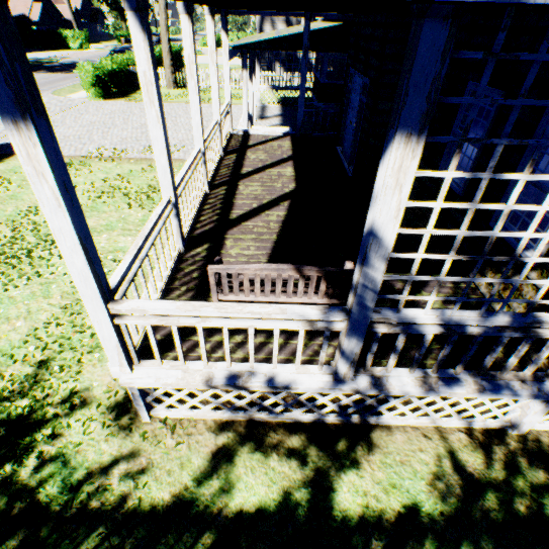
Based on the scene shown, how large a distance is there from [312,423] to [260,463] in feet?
2.83

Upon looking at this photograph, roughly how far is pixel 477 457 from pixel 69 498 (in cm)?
488

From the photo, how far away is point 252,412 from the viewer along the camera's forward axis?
431cm

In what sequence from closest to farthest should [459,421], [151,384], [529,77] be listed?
[529,77]
[151,384]
[459,421]

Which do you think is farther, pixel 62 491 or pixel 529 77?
pixel 62 491

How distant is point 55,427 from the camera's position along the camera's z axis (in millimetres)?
4215

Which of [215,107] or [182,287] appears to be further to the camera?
[215,107]

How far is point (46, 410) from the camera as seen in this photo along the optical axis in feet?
14.3

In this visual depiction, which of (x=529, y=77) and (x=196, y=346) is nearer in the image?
(x=529, y=77)

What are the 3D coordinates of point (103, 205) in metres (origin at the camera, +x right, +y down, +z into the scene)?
(-4.85, -1.96, 9.07)

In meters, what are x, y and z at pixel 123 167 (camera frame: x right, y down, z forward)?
(-5.37, -3.83, 11.39)

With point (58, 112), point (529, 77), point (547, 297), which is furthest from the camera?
point (58, 112)

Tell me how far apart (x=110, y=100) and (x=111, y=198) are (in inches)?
585

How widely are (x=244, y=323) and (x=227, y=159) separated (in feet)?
24.4

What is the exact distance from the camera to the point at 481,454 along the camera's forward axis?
4.18 m

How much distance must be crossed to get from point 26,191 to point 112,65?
652 inches

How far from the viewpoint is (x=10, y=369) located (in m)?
4.88

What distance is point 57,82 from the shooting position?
2474 centimetres

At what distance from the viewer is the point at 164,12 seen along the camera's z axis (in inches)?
820

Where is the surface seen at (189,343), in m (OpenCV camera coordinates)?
(-1.09, 0.87, 4.13)

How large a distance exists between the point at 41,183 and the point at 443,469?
510 centimetres

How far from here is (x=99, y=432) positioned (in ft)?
13.8

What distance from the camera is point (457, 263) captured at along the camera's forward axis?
5.70 metres
